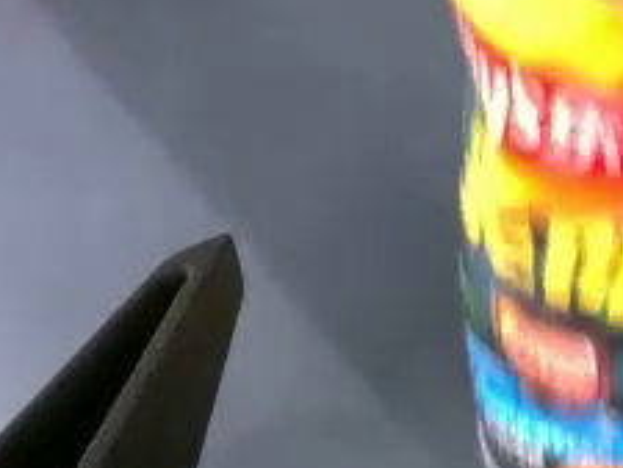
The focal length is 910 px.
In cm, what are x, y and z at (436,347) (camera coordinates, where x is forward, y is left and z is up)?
(26.5, -3.7, -3.3)

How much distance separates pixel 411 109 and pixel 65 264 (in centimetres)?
12.7

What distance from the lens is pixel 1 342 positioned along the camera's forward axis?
1.010 ft

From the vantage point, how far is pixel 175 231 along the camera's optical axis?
1.044ft

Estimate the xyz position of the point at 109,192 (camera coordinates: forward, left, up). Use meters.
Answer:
(0.336, 0.066, 0.014)

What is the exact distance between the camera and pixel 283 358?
0.913ft

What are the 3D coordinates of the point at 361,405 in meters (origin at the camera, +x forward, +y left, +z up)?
(0.260, -0.015, -0.049)

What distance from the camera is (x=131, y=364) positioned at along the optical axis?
0.330 feet

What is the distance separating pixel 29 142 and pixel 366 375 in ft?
0.539

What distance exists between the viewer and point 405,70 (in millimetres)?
341

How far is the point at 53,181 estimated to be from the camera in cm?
34.5

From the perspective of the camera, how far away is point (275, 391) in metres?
0.271

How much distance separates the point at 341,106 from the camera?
1.105 feet

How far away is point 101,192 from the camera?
0.336 m

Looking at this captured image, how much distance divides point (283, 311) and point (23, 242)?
97mm
